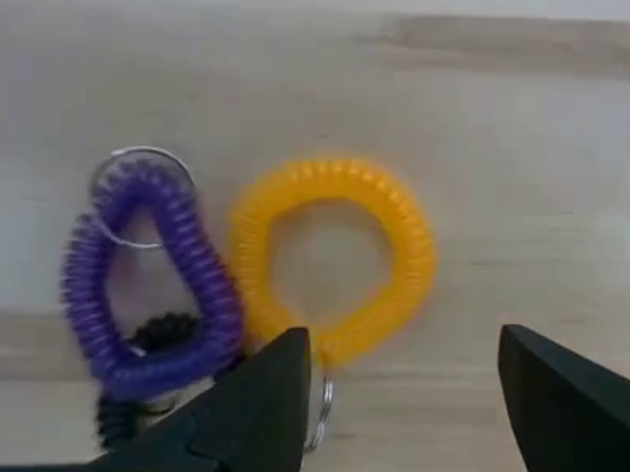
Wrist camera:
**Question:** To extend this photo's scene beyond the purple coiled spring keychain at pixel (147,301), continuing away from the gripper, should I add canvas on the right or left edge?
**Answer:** left

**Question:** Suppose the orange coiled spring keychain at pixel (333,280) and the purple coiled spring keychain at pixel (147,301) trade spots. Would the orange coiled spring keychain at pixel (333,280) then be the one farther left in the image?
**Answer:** yes

